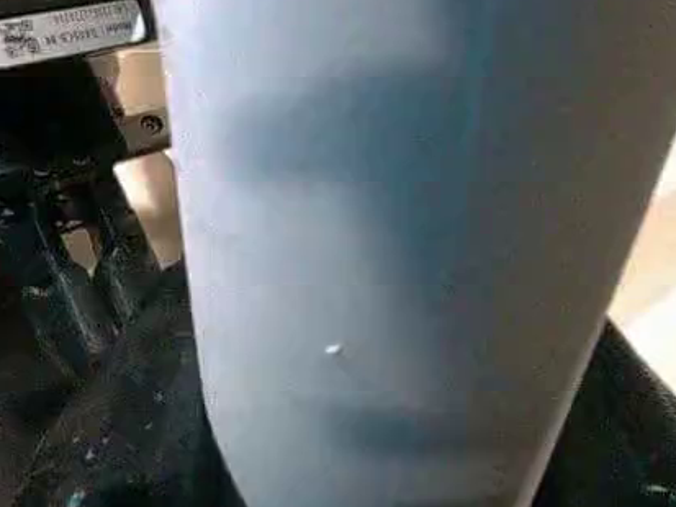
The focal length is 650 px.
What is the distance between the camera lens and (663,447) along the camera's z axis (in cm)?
6.6

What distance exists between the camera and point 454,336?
0.176 ft

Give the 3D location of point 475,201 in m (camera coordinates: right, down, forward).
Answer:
(0.010, -0.004, 0.047)

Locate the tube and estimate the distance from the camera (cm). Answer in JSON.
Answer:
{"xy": [441, 167], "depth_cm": 4.5}

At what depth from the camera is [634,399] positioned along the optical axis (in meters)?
0.071

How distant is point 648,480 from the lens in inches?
2.54

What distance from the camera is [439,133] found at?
0.044 meters

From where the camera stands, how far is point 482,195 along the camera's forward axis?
47mm

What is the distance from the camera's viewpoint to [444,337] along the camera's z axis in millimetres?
54

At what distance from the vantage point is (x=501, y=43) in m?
0.041

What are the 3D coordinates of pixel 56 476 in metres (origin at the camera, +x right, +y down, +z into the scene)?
(-0.026, 0.021, 0.059)
